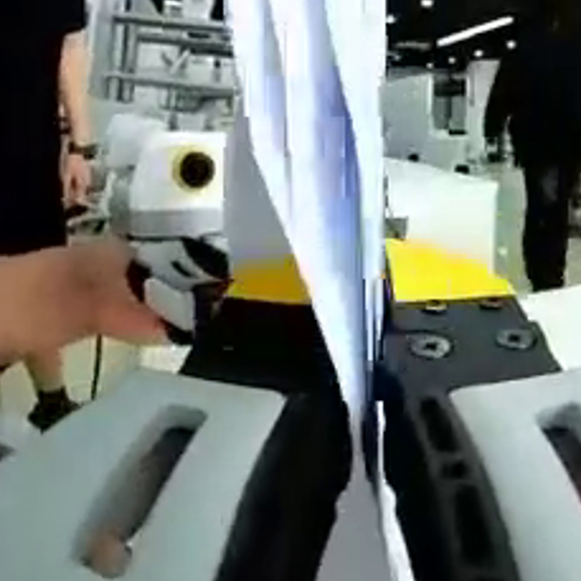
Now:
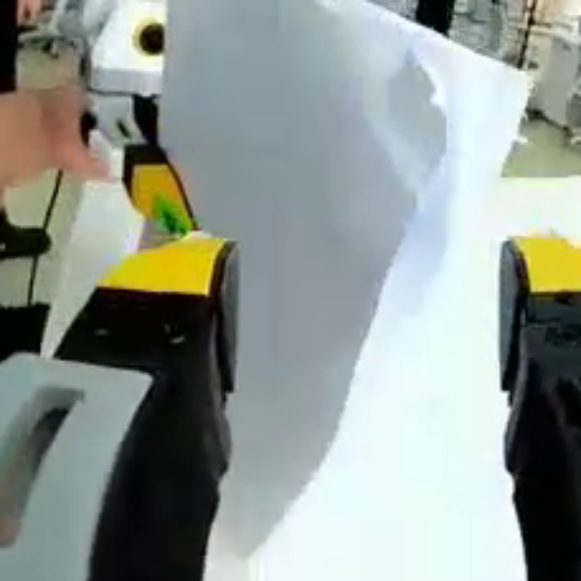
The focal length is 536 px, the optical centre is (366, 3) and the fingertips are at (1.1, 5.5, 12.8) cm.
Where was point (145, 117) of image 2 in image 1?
[206, 257]
